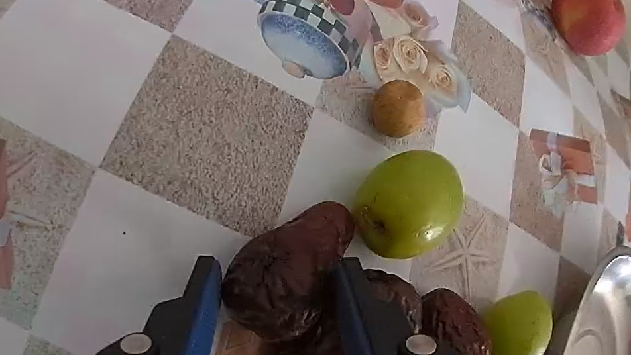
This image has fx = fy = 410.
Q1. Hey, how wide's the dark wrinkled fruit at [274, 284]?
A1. 2.8 centimetres

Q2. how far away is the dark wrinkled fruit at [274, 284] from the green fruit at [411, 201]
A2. 5.4 centimetres

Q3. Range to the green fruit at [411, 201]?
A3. 13.2 centimetres

